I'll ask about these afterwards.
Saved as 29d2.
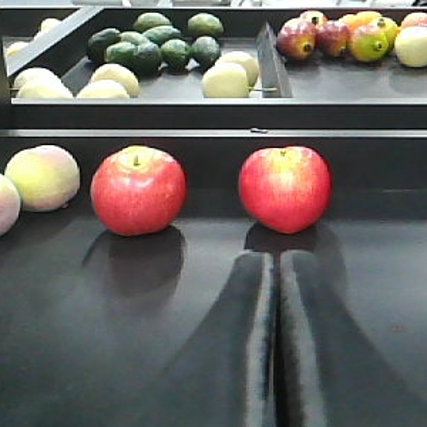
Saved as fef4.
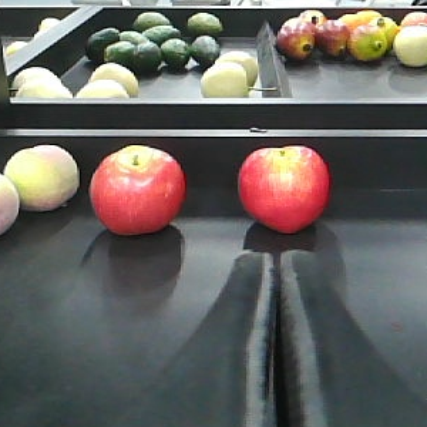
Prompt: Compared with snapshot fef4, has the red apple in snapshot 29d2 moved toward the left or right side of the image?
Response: Left

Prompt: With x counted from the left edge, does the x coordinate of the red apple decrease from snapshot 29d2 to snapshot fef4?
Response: No

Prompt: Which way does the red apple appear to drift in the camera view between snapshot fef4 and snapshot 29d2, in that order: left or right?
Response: Left

